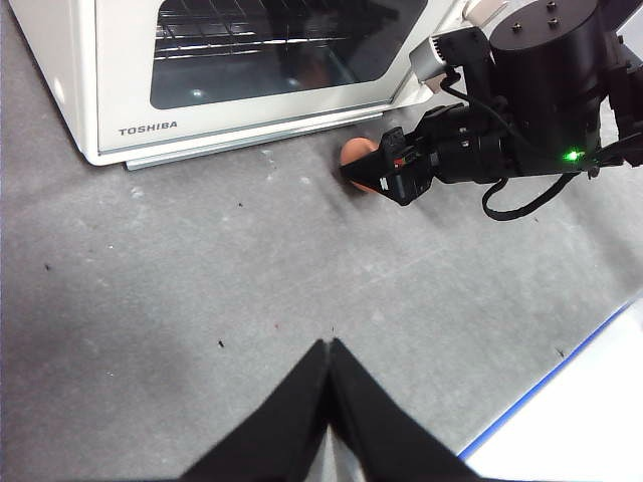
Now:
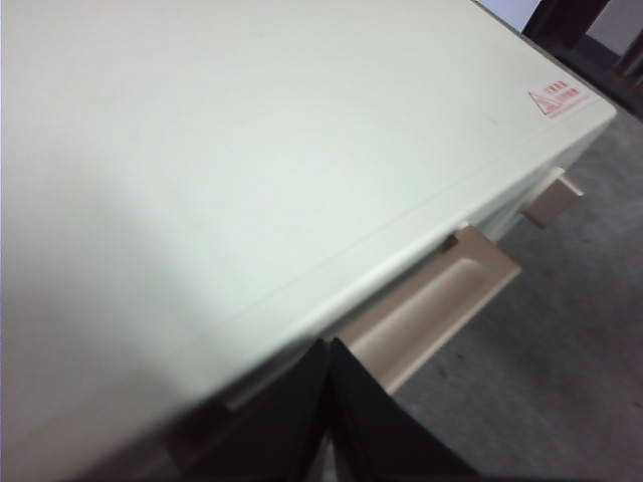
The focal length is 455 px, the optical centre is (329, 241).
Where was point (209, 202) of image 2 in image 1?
out of view
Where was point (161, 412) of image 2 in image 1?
out of view
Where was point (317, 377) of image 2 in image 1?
on the gripper
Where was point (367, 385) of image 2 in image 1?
on the gripper
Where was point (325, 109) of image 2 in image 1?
out of view
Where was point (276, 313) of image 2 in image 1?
out of view
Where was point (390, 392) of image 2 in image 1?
on the gripper
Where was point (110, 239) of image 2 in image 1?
out of view
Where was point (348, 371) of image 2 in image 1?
on the gripper
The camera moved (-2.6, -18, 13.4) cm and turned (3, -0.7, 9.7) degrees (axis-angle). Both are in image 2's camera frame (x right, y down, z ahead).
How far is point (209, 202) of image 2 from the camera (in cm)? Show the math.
Match in image 1: out of view, so can't triangulate
Depth by eye ≈ 13.6 cm
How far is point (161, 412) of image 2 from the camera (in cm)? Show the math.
Match in image 1: out of view, so can't triangulate
Depth by eye ≈ 10.1 cm
